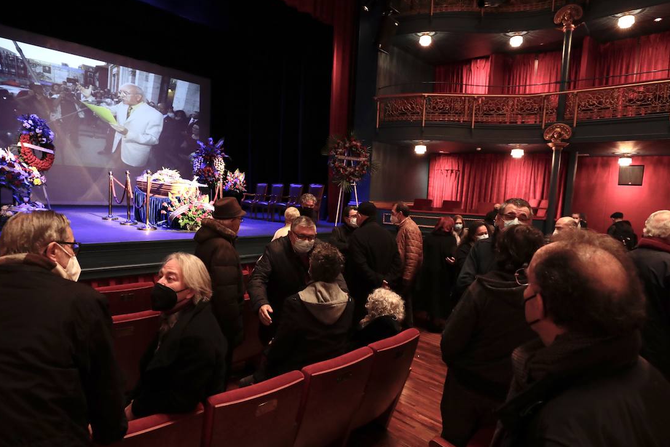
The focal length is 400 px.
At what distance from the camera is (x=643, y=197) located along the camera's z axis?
10443 millimetres

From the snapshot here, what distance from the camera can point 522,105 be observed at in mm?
9762

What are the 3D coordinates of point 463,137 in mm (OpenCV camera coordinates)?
(3123, -2105, 10060)

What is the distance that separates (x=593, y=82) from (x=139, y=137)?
1180 cm

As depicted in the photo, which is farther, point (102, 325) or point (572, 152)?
point (572, 152)

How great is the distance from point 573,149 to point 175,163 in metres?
10.2

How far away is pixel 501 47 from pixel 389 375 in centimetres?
1144

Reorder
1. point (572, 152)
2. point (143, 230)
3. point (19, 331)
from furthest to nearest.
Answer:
point (572, 152) → point (143, 230) → point (19, 331)

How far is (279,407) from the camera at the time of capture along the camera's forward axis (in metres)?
1.72

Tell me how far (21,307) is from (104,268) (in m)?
3.54

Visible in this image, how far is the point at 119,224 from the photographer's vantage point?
21.7 feet

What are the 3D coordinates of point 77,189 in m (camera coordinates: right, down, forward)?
(-5.93, -0.78, 9.02)

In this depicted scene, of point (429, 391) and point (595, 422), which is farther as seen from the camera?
point (429, 391)

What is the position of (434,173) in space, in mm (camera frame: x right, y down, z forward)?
(3160, -1612, 13098)

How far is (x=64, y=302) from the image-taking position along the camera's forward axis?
109 cm

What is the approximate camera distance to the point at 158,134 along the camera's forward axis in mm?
10327

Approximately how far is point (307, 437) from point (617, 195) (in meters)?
11.6

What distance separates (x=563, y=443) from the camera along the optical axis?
66cm

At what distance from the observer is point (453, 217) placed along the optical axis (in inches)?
331

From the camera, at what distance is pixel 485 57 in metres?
12.1

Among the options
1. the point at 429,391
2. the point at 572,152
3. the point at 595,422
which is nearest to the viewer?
the point at 595,422

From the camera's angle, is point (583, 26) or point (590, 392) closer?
point (590, 392)

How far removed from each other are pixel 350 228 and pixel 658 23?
1002cm
